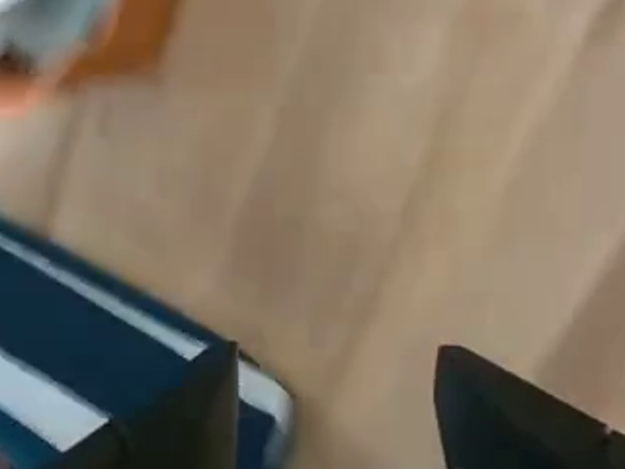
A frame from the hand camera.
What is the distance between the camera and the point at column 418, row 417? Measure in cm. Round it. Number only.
26
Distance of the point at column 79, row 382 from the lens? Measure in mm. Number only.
199
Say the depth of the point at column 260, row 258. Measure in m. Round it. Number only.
0.27
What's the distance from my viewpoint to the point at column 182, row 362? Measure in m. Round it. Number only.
0.24
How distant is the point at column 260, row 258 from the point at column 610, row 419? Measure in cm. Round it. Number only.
15
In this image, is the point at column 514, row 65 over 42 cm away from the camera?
no
